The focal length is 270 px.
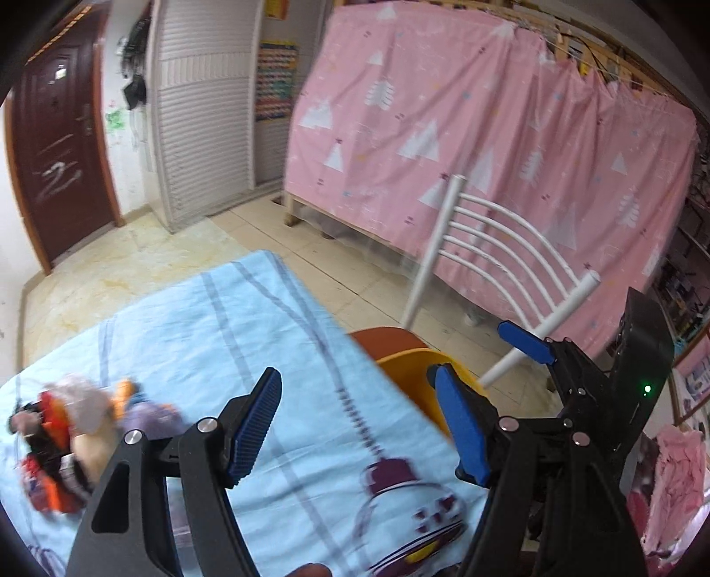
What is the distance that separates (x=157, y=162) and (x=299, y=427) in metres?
1.831

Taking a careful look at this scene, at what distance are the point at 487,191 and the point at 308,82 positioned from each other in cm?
116.7

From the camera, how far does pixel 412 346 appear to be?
0.719m

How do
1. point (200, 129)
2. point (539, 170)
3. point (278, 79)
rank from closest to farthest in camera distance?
point (539, 170) → point (200, 129) → point (278, 79)

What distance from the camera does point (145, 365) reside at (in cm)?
22.0

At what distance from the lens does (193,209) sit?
5.362 feet

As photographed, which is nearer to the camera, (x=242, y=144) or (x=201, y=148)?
(x=201, y=148)

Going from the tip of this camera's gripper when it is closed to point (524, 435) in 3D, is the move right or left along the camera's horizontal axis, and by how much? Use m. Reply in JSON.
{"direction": "right", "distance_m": 0.051}

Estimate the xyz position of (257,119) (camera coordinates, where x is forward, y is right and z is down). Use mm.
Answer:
(1616, -747, -1385)

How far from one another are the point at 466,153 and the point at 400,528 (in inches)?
48.75

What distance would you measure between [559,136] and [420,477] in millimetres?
1258

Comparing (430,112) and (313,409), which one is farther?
(430,112)

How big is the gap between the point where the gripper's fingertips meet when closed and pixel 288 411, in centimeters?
12.9

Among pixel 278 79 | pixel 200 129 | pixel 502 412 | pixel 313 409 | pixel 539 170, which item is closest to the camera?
pixel 313 409

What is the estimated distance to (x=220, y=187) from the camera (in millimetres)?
1722

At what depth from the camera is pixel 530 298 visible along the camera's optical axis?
0.460 meters

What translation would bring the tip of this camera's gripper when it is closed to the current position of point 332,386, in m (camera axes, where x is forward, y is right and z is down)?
(0.121, -0.023, 0.045)

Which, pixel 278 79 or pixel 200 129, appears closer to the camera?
pixel 200 129

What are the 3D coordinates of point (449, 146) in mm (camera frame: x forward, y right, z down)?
(1008, 409, -687)

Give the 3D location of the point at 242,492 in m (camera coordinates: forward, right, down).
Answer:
(0.165, -0.092, 0.151)

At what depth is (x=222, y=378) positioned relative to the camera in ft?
0.771

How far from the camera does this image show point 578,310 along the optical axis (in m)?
0.899

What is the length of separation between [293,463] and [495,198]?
1152 mm

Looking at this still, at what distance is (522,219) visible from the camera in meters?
0.442

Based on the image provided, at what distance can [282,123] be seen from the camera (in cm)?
181.5

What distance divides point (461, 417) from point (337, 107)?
1520mm

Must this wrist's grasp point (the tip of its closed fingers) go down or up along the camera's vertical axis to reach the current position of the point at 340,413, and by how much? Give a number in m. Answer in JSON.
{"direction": "down", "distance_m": 0.066}
